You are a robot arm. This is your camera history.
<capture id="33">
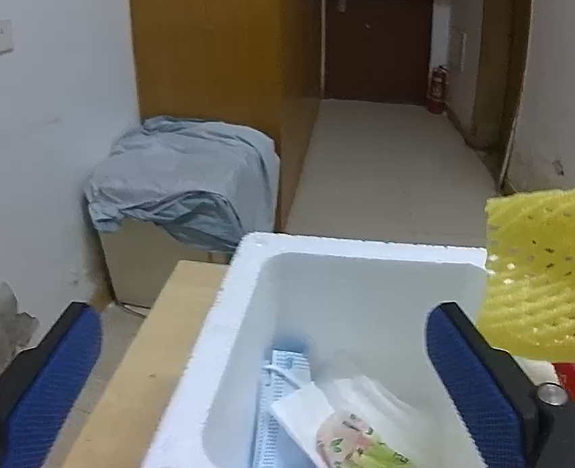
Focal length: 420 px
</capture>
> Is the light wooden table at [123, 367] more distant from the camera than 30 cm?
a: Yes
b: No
a: Yes
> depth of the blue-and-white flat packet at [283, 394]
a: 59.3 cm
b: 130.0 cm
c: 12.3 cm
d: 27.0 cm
d: 27.0 cm
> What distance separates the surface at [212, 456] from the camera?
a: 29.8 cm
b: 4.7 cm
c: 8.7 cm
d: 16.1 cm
d: 16.1 cm
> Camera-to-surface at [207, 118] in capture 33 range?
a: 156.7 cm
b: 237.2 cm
a: 156.7 cm
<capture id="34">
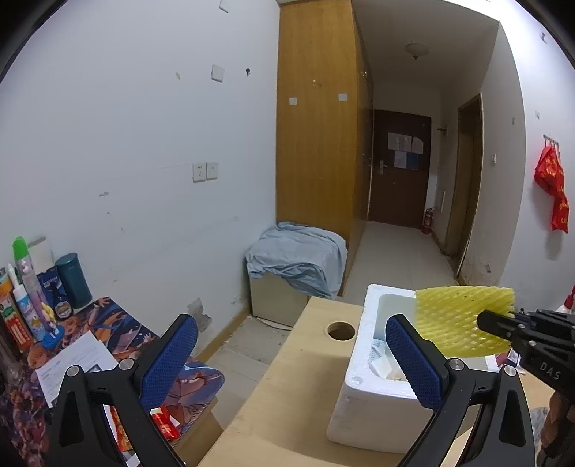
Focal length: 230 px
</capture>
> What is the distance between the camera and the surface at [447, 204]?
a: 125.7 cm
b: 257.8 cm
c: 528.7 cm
b: 257.8 cm
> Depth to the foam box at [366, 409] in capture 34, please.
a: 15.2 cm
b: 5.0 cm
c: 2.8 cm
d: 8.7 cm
a: 15.2 cm
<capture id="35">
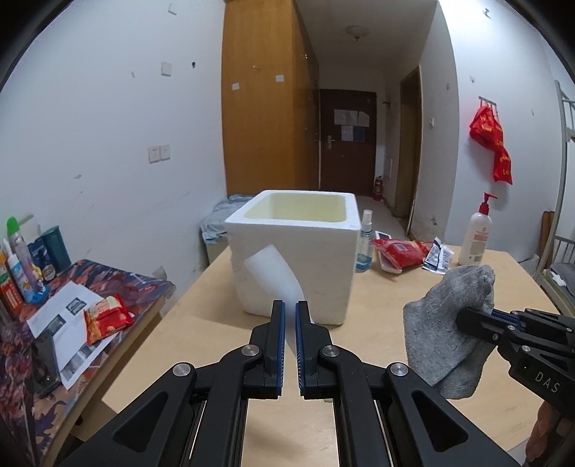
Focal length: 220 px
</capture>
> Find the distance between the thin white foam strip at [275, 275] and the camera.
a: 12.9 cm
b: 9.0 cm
a: 12.9 cm
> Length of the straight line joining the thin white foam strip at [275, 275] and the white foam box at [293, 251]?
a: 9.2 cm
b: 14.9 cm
b: 14.9 cm
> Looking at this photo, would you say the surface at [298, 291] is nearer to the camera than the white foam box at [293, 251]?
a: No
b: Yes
b: Yes
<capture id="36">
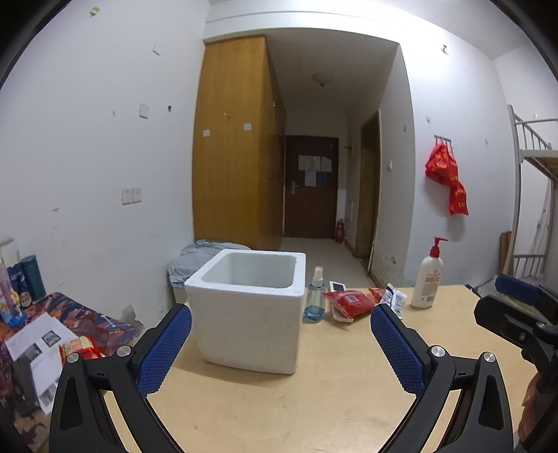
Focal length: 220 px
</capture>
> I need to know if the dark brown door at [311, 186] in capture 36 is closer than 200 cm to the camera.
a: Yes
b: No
b: No
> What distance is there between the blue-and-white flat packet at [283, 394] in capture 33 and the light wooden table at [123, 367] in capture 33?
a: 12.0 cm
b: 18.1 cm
b: 18.1 cm
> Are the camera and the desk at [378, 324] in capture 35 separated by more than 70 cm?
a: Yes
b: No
b: No
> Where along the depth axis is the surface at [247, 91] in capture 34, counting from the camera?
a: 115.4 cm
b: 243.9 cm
a: 115.4 cm
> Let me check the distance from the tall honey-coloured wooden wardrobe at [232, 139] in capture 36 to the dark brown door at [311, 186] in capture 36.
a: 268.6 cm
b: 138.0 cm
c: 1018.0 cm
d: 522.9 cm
a: 268.6 cm
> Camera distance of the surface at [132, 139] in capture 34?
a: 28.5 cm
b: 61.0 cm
b: 61.0 cm
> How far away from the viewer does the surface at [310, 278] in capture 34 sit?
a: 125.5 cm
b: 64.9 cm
a: 125.5 cm
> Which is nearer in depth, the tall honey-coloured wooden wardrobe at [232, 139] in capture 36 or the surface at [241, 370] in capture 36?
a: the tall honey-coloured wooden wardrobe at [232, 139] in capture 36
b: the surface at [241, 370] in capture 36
b: the surface at [241, 370] in capture 36
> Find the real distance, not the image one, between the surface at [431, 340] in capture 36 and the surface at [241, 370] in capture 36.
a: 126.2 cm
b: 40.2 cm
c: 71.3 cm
b: 40.2 cm
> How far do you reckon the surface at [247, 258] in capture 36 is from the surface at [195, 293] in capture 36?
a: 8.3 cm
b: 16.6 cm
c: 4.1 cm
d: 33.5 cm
b: 16.6 cm
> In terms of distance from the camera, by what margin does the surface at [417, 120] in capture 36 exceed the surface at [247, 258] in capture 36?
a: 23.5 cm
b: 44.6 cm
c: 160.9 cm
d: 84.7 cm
d: 84.7 cm
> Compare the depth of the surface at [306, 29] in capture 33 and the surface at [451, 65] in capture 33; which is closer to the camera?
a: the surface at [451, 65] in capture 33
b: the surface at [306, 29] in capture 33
b: the surface at [306, 29] in capture 33
